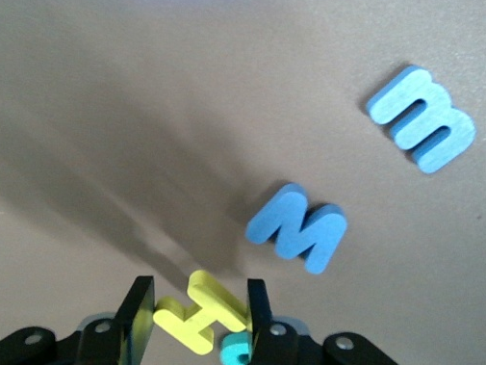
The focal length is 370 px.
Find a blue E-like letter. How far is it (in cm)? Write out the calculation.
Position in the image: (421, 118)
Edge pixels: (388, 83), (457, 155)
Apparent size = √((457 - 388)² + (155 - 83)²) = 100 px
Actual size ≈ 3.8 cm
Depth = focal length · actual size / apparent size = 370 · 3.8 / 100 = 14.1 cm
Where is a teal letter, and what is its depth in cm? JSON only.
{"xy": [235, 354], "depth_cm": 19.2}
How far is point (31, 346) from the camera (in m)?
0.10
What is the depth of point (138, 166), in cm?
16.5
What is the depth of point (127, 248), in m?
0.18
